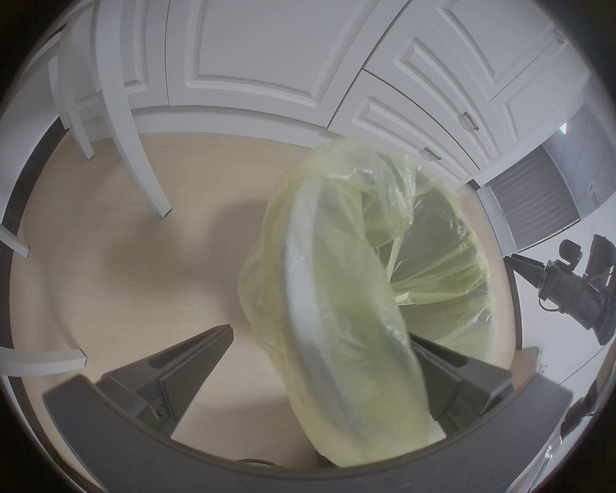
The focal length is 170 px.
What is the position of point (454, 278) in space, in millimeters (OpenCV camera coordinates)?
(165, 36, 148)

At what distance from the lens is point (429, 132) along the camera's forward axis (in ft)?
1.256

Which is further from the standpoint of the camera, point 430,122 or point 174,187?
point 430,122

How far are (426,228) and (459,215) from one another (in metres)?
0.043

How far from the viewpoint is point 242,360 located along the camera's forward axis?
222 millimetres

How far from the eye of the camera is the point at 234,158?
1.160ft

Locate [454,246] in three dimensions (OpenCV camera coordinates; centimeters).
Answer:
(16.7, 0.0, 15.1)

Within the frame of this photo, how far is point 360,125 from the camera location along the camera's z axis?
1.258 ft

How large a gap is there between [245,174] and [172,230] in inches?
7.76

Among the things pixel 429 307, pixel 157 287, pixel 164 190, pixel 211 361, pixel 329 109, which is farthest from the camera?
pixel 329 109

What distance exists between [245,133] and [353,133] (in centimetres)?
30.0

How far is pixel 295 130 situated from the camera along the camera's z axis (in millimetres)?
397

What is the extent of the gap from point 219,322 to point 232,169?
0.318 m

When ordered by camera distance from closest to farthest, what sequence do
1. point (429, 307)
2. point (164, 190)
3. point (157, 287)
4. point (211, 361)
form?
point (211, 361)
point (429, 307)
point (157, 287)
point (164, 190)

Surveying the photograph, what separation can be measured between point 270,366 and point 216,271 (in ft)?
0.594

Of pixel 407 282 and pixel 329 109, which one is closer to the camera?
pixel 407 282

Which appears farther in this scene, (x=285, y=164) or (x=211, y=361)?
(x=285, y=164)

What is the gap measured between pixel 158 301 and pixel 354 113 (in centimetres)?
58.0

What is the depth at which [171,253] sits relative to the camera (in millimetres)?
238

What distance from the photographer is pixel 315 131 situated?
0.404m

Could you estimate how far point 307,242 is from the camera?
2.52 inches

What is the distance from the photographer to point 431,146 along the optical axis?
17.07 inches

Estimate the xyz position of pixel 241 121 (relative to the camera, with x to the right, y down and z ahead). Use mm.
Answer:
(-169, -320, 344)
